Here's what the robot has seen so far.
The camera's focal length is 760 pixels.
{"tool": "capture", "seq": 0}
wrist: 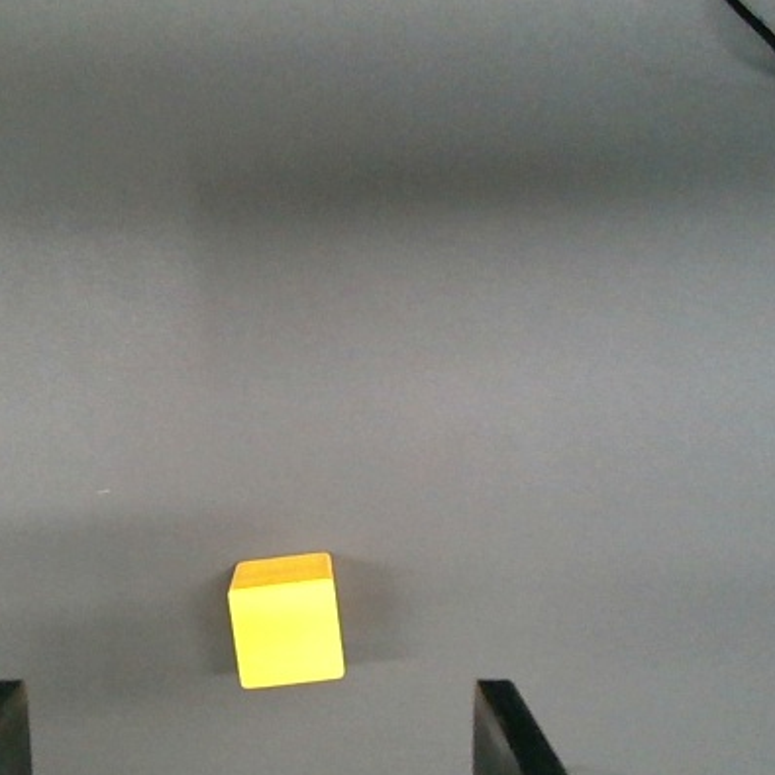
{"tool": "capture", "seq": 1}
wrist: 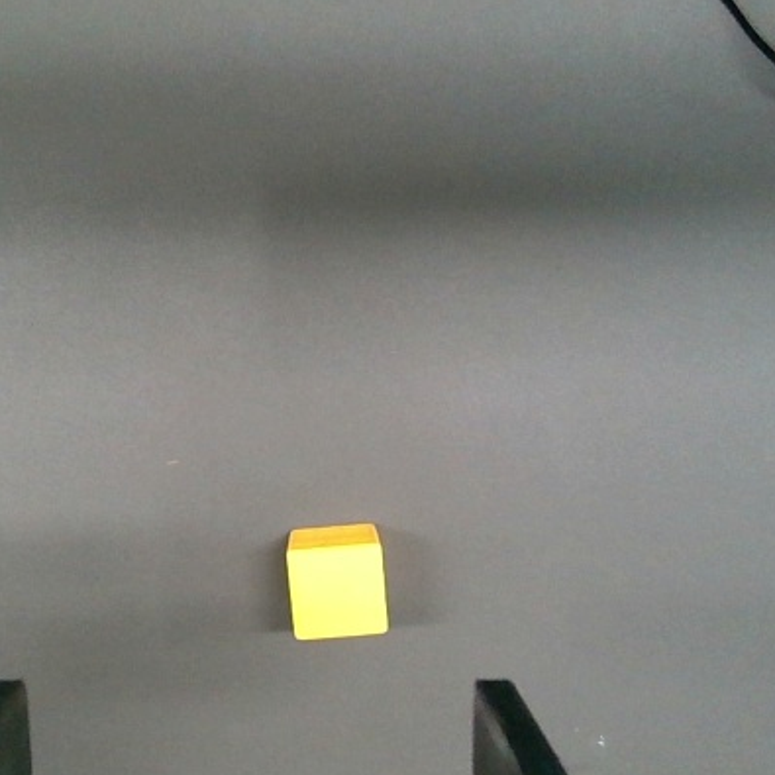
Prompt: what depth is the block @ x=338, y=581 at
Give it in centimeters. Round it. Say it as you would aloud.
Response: Forty centimetres

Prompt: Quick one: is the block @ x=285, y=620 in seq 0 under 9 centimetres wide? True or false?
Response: True

